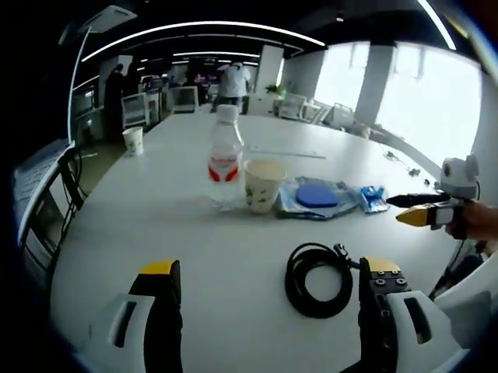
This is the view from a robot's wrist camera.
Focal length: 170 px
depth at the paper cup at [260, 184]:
25.5cm.
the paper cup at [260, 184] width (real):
5.5cm.
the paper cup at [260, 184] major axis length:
9.8cm.
